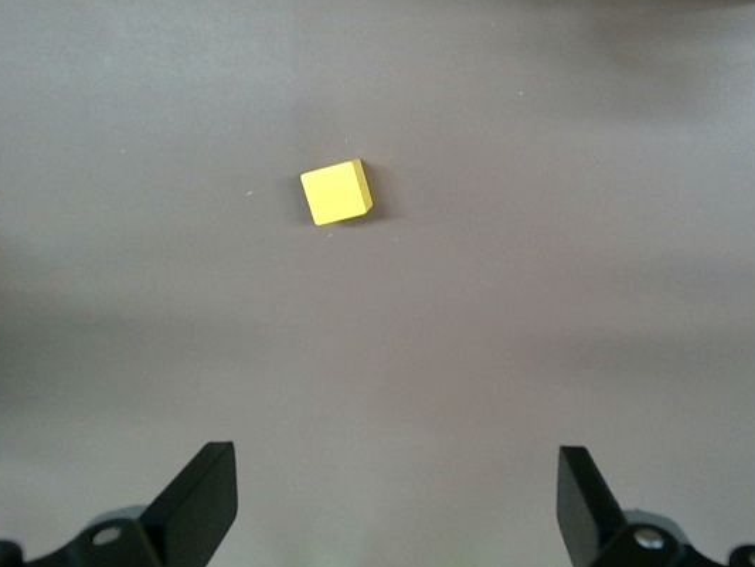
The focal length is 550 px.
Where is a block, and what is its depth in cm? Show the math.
Pixel: (339, 194)
Endpoints: (308, 200), (367, 184)
Apparent span = √((367 − 308)² + (200 − 184)²) = 61 px
True span ≈ 5.5 cm
Distance = focal length × true span / apparent span = 550 × 5.5 / 61 = 49.6 cm
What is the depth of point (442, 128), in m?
0.528
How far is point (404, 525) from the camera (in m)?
0.627
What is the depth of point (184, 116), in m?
0.530
